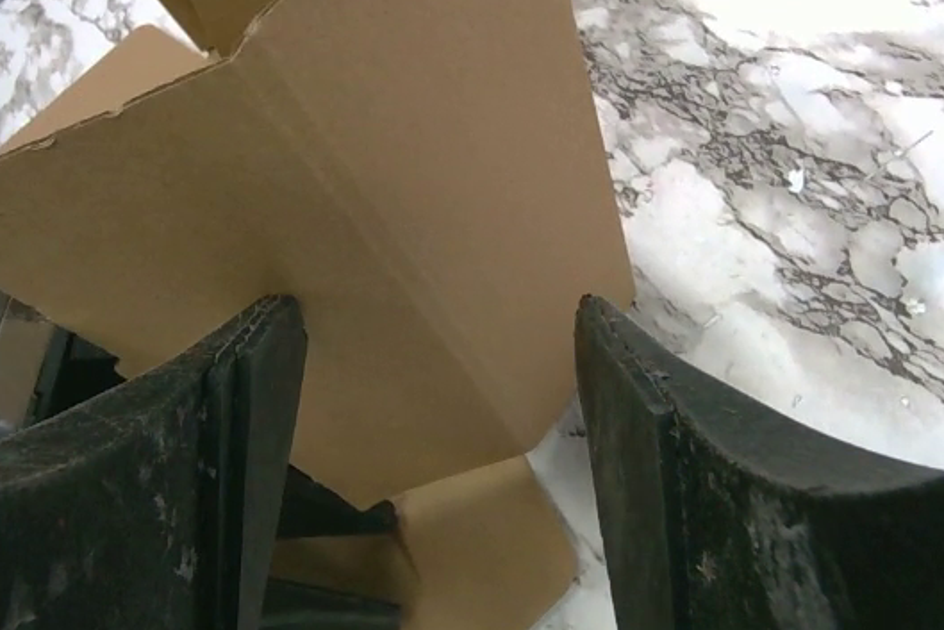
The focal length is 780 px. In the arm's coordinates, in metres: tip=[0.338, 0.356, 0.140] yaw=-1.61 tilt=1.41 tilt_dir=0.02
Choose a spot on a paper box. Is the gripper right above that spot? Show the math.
Paper box: pixel (356, 168)
Going straight down, the gripper lands at: (489, 363)
Gap right in the image ≈ 0.001 m
Gap up in the image ≈ 0.011 m
Image right, in the arm's axes = (cos(yaw), sin(yaw)) = (cos(-1.61), sin(-1.61)) = (-0.039, -0.999)
Image up, in the arm's axes = (-sin(yaw), cos(yaw)) = (0.999, -0.039)
Move = gap right * image right + gap up * image up = 0.001 * (-0.039, -0.999) + 0.011 * (0.999, -0.039) = (0.011, -0.001) m
Target = tip + move = (0.338, 0.356) + (0.011, -0.001) = (0.349, 0.355) m
Distance to move = sqrt(0.011^2 + (-0.001)^2) = 0.011 m
Lined up (within 0.02 m)? 0.011 < 0.02, so yes
